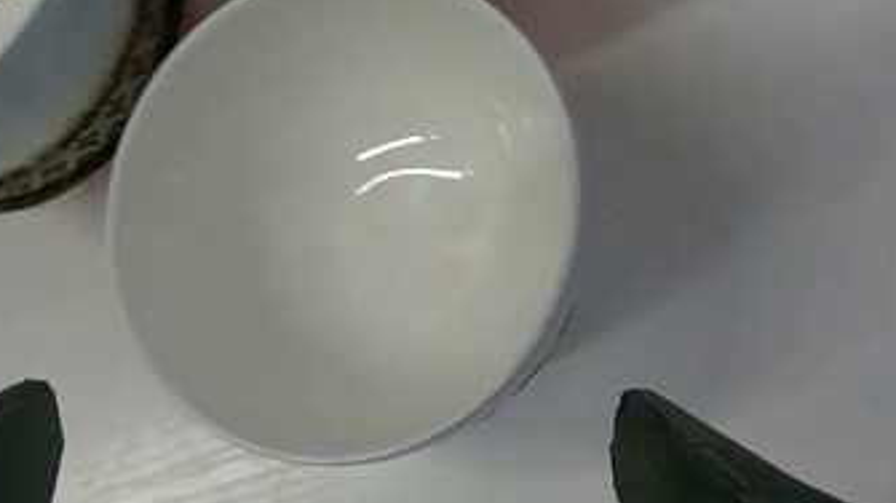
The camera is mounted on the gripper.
What about the small white bowl at (341, 202), within 30 cm of the jaw tips? (yes/no) Answer: Yes
